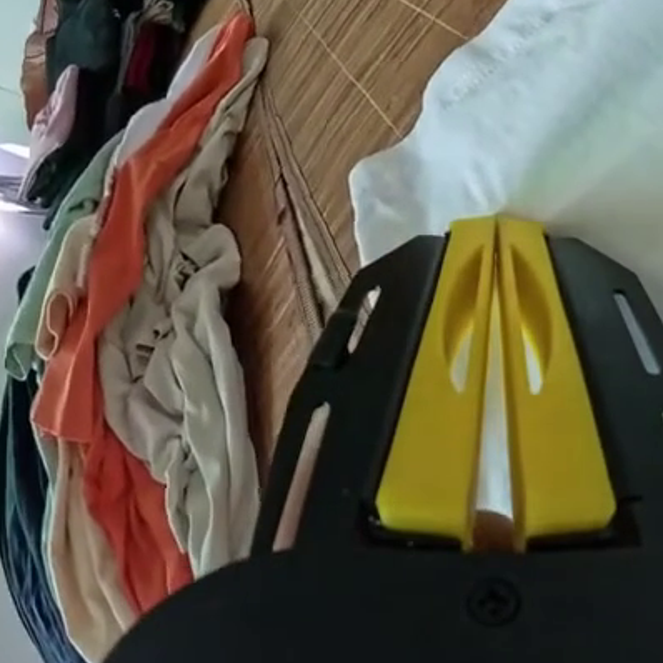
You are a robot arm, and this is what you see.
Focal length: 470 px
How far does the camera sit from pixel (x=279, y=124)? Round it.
37 centimetres, roughly.
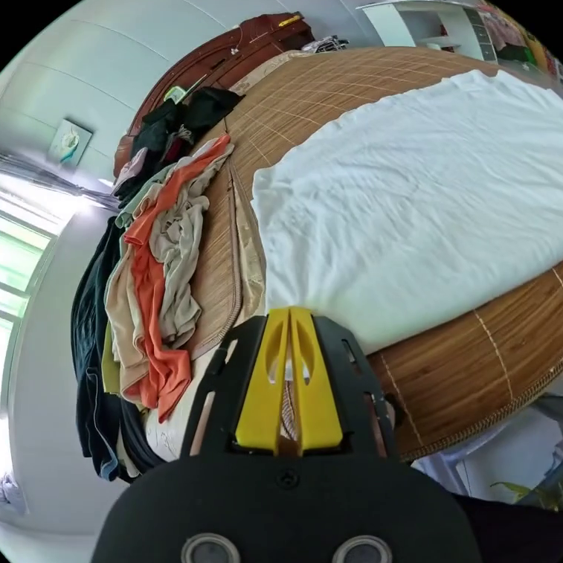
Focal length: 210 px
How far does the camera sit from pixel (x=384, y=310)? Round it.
12 centimetres, roughly.
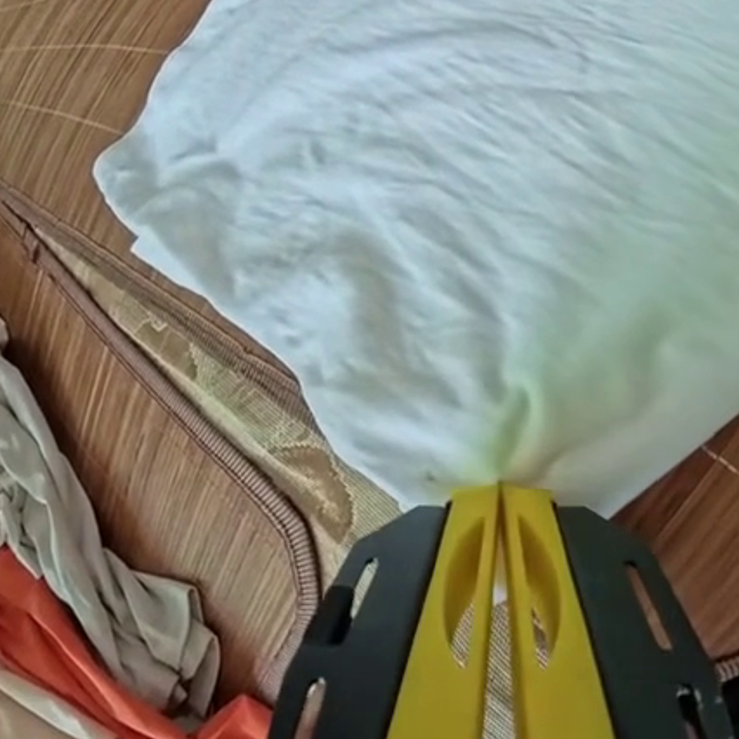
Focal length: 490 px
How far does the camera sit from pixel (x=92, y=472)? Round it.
32 centimetres, roughly.
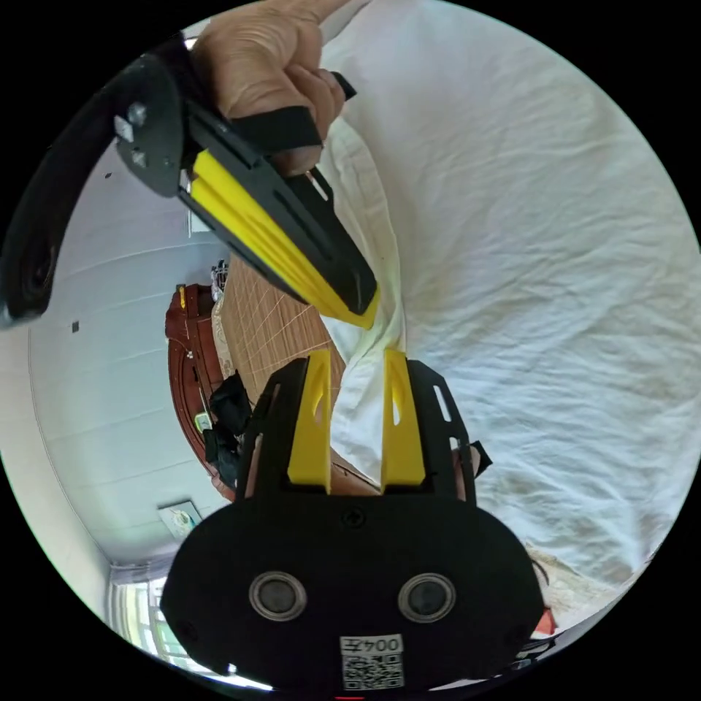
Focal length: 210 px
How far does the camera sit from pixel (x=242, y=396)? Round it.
122 centimetres, roughly.
